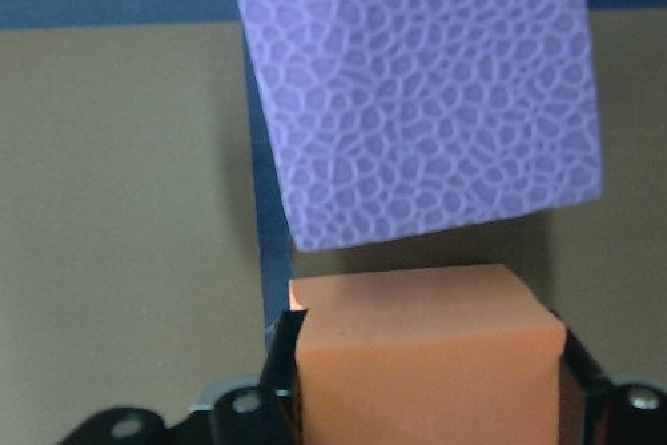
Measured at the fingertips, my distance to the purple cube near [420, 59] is 3 in.
